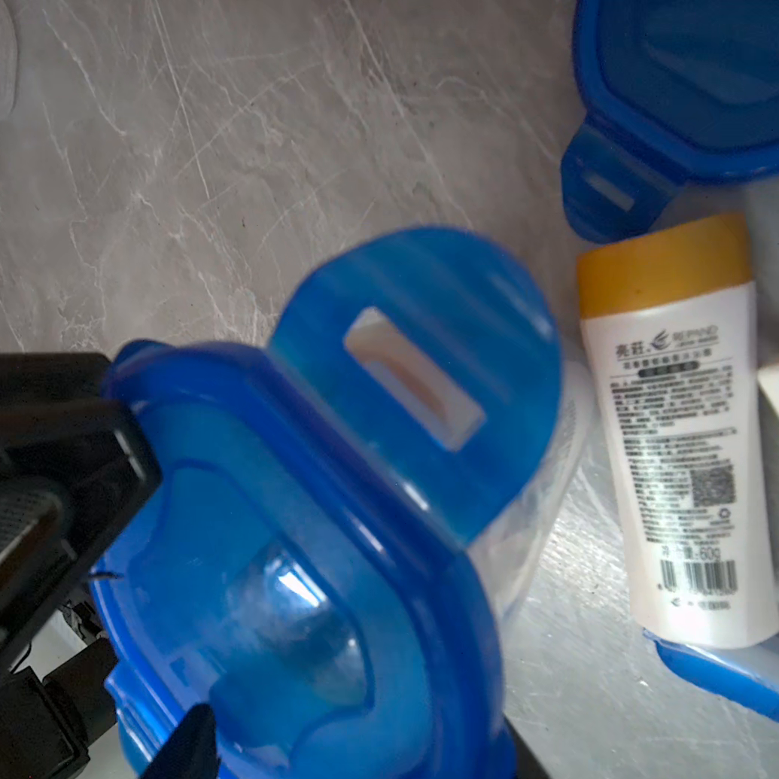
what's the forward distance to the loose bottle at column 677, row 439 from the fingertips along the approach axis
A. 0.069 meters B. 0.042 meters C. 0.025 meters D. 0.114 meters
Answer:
A
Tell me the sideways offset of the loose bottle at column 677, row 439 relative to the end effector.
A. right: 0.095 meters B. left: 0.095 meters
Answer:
A
